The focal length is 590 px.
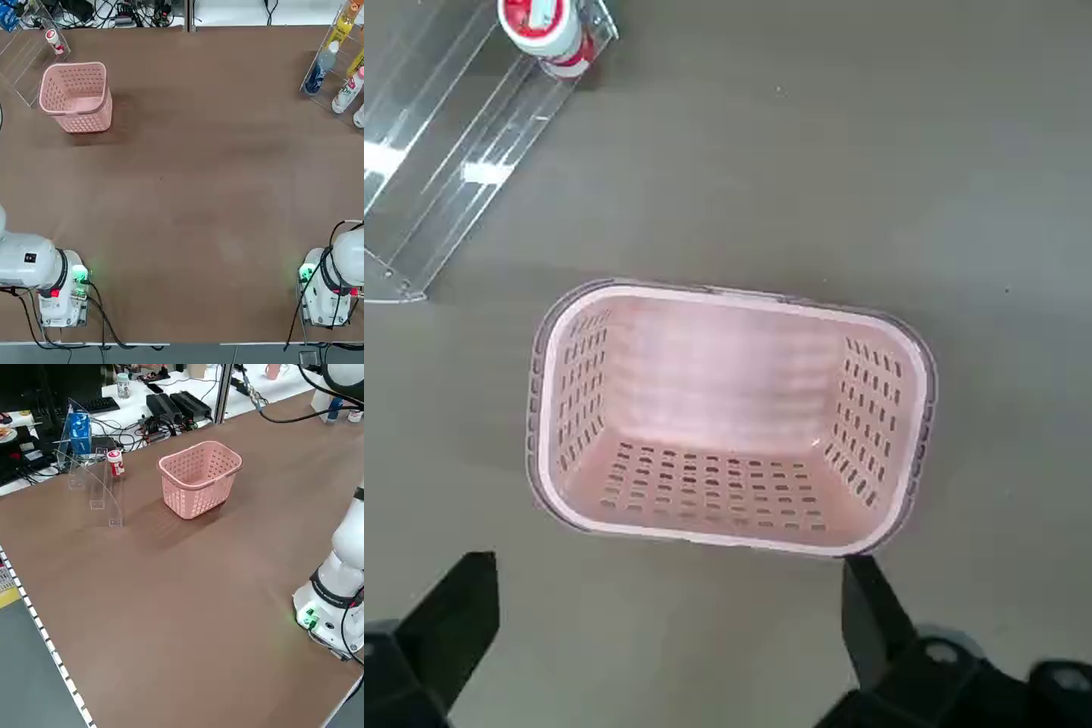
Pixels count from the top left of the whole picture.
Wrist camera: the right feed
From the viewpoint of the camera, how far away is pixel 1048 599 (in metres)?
0.684

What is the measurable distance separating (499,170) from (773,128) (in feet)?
0.867

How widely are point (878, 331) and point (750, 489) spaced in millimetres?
199

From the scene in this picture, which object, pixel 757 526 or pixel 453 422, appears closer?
pixel 757 526

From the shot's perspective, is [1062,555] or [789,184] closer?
[789,184]

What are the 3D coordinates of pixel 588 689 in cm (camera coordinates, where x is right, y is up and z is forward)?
(-16.3, -38.3, 67.6)

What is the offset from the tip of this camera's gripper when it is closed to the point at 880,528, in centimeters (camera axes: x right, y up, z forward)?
(13.3, -7.5, 30.6)

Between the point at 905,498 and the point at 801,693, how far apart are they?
37.6cm

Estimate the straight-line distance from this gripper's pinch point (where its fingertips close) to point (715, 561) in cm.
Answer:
52.5

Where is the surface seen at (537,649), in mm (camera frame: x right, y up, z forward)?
(-220, -331, 663)

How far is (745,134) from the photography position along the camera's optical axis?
565 millimetres

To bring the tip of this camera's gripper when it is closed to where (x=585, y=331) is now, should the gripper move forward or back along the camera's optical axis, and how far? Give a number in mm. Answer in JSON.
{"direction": "forward", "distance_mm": 328}

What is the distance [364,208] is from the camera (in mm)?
550

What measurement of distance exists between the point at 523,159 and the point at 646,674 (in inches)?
22.83

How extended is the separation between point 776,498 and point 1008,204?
36.8cm

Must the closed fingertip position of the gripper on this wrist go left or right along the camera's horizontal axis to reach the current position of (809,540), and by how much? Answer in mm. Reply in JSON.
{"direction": "right", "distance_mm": 79}

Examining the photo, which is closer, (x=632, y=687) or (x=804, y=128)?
(x=804, y=128)

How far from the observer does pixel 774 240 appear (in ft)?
1.925

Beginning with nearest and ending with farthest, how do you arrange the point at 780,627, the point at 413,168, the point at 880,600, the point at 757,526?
1. the point at 880,600
2. the point at 757,526
3. the point at 413,168
4. the point at 780,627

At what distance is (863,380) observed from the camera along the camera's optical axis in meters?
0.542

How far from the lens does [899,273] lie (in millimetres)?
600

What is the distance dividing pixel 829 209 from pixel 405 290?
427mm

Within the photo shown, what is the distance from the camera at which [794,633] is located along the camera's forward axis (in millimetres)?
675

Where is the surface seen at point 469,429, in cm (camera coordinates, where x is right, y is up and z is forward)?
(-27.3, -6.8, 60.7)

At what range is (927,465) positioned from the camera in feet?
2.108

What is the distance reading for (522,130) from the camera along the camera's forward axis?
0.549m

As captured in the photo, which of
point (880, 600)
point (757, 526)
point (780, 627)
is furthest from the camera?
point (780, 627)
